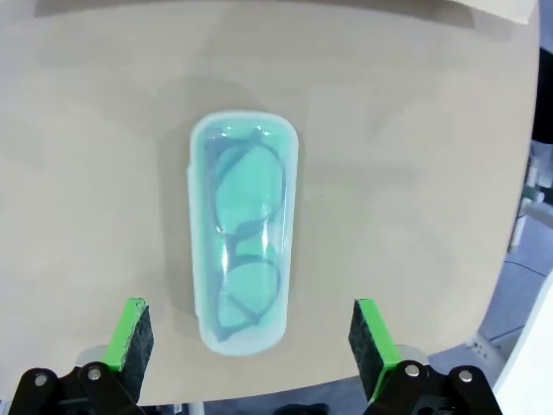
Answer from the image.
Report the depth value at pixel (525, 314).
Estimated at 182.3 cm.
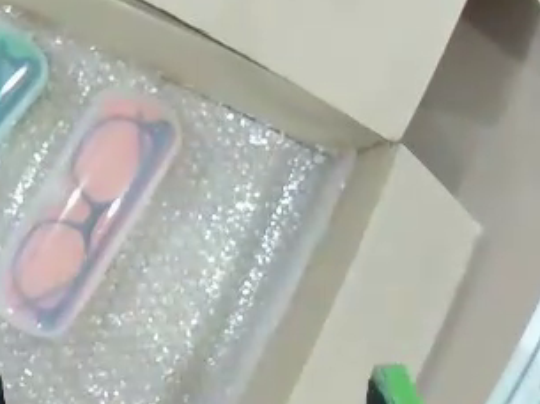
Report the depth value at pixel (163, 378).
Estimated at 40.8 cm.
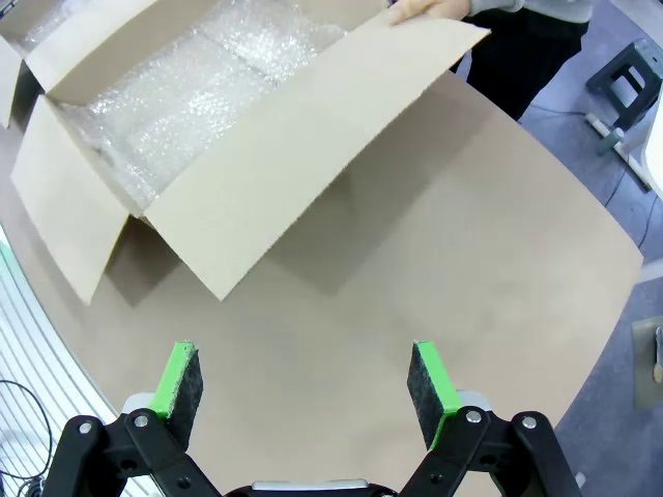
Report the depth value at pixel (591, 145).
Estimated at 143.8 cm.
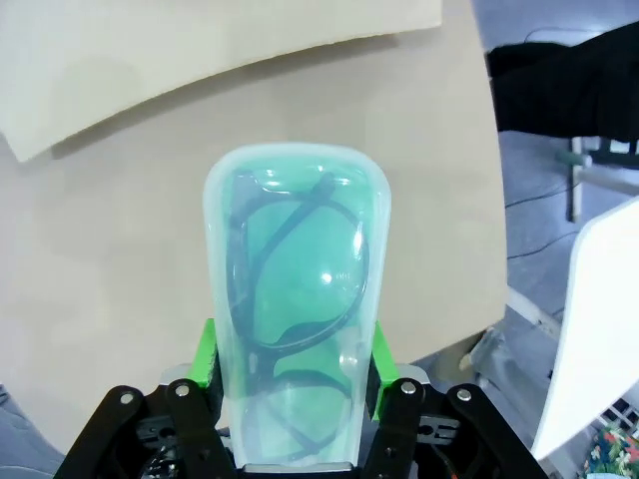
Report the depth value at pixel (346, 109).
Estimated at 27.5 cm.
